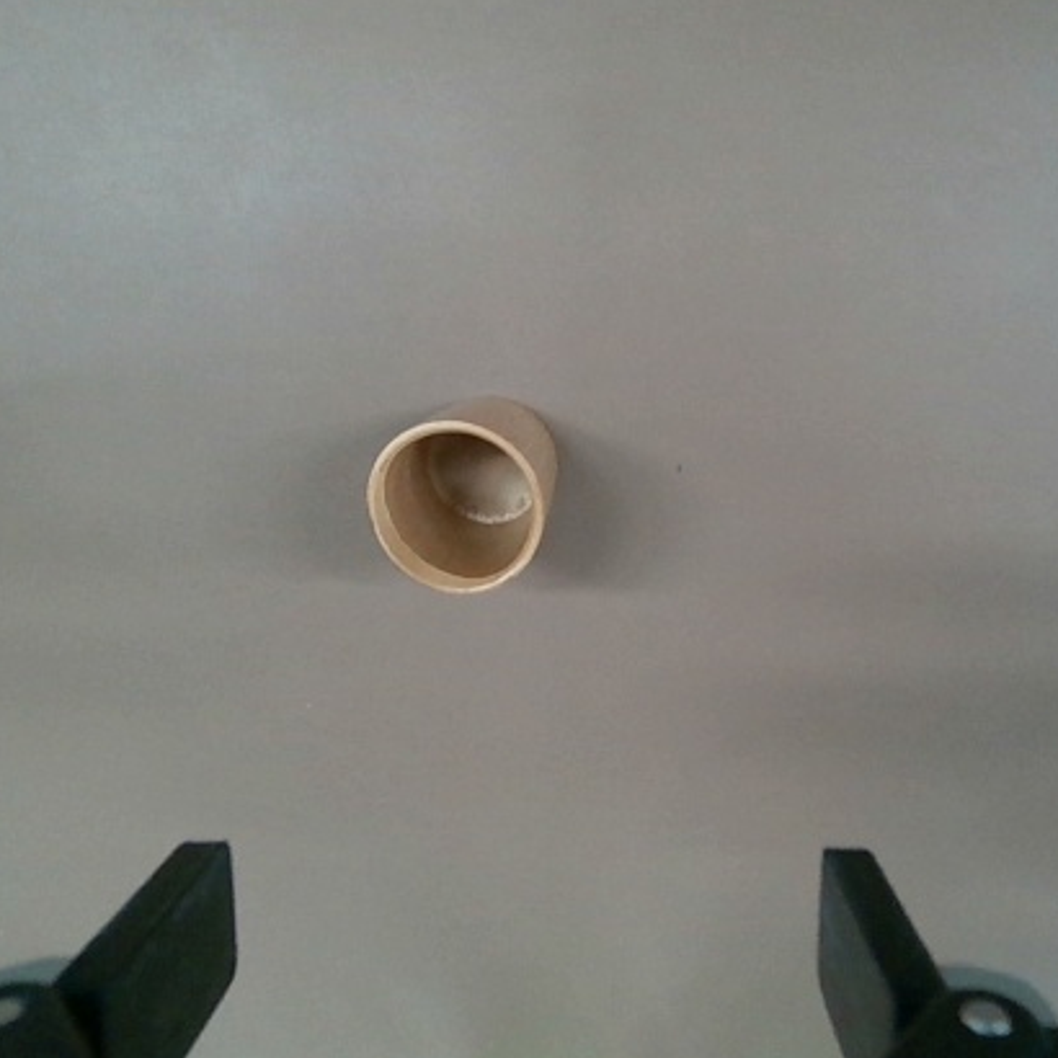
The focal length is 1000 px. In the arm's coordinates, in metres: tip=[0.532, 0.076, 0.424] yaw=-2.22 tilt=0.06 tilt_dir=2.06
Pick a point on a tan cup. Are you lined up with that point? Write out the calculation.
Tan cup: at (460, 489)
Going straight down, the gripper lands at: (595, 488)
Offset right in the picture ≈ -0.076 m
Offset up in the picture ≈ 0.003 m
Picture right, in the arm's axes = (cos(yaw), sin(yaw)) = (cos(-2.22), sin(-2.22)) = (-0.605, -0.797)
Picture up, in the arm's axes = (-sin(yaw), cos(yaw)) = (0.797, -0.605)
Move = offset right * picture right + offset up * picture up = -0.076 * (-0.605, -0.797) + 0.003 * (0.797, -0.605) = (0.048, 0.059) m
Target = tip + move = (0.532, 0.076) + (0.048, 0.059) = (0.580, 0.135) m
Distance to move = sqrt(0.048^2 + 0.059^2) = 0.076 m
Lined up (within 0.02 m)? 0.076 >= 0.02, so no
